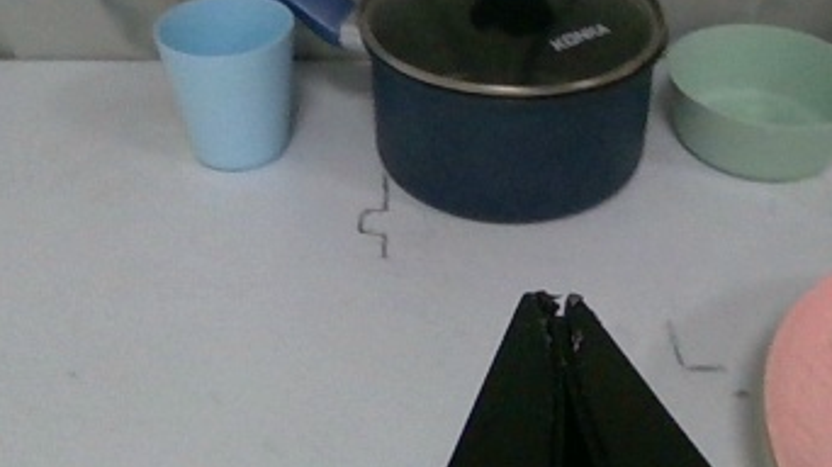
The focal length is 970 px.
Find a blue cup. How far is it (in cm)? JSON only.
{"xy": [227, 88], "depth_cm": 52.2}
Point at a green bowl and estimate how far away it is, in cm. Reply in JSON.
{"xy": [772, 100], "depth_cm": 61.6}
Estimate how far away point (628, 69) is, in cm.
49.4
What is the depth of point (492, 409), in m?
0.080
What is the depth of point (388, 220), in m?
0.529
